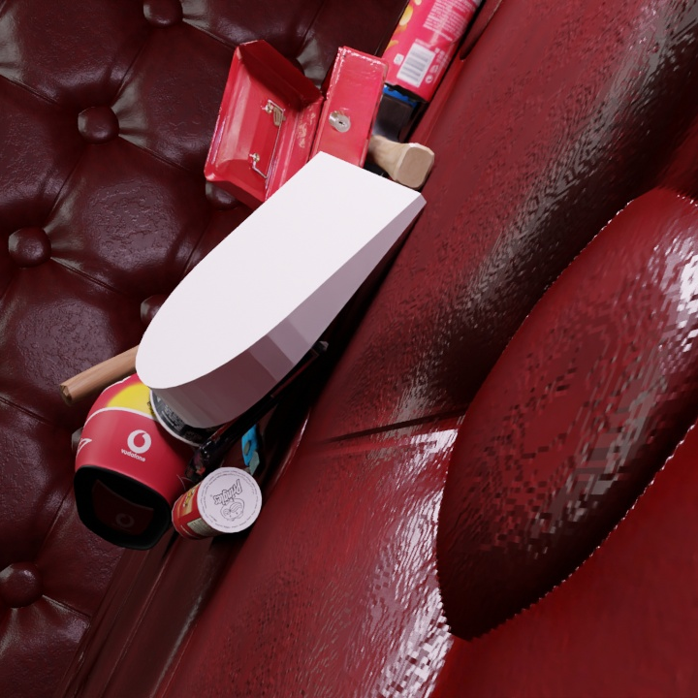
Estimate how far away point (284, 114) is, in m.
0.837
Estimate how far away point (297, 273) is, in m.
0.735
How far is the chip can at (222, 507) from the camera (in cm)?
81.0
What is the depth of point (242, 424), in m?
0.764
